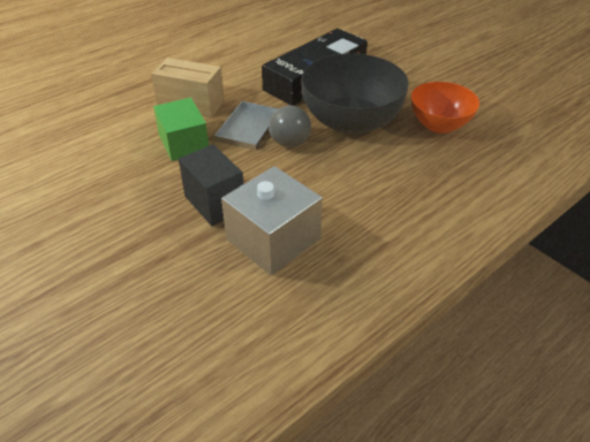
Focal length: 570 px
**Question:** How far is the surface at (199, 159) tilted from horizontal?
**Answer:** 0 degrees

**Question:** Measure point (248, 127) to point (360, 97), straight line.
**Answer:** 177 millimetres

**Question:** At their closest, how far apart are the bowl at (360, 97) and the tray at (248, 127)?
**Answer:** 44 millimetres

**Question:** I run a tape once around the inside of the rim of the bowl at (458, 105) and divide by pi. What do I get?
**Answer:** 91 millimetres

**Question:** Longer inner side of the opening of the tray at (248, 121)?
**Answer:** 89 millimetres

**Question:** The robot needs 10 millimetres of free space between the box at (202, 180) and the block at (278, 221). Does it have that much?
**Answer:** Yep

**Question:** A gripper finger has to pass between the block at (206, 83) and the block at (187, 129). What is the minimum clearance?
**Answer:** 23 millimetres

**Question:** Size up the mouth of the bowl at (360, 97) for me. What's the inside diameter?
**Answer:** 145 millimetres

